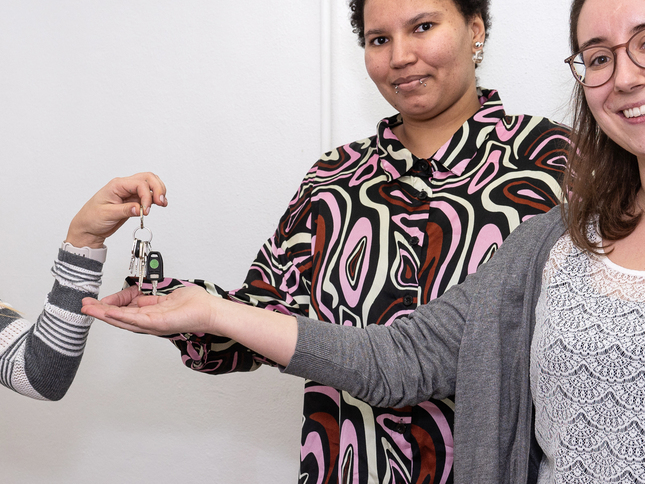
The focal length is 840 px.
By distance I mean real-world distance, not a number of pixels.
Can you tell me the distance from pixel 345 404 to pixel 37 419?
1389 millimetres

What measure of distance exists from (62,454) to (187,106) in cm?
117

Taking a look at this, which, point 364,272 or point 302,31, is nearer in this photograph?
point 364,272

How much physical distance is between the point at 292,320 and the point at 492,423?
366 millimetres

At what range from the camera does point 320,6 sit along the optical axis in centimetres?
228

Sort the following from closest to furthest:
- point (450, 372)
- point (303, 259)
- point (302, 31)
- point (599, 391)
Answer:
point (599, 391) < point (450, 372) < point (303, 259) < point (302, 31)

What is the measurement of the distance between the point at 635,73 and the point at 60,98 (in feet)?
6.28

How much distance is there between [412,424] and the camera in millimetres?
1617

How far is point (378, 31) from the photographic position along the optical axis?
176 centimetres

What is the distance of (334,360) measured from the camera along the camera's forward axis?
1414 mm

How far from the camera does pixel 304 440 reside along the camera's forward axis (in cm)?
176

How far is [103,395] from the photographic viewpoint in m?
2.57

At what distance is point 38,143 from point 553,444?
6.49 ft

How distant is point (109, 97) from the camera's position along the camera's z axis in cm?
254

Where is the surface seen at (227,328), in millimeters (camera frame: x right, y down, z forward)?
(-165, 149, 1442)

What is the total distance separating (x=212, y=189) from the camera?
242 centimetres

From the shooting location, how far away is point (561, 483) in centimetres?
120

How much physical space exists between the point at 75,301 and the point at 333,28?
3.61 feet

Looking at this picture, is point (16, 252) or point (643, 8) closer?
point (643, 8)

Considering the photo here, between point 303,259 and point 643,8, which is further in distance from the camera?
point 303,259

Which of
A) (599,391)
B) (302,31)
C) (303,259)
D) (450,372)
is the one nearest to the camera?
(599,391)

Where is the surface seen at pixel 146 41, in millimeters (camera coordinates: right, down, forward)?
(-528, -601, 2486)

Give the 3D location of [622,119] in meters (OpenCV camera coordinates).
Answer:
(0.43, -0.18, 1.22)
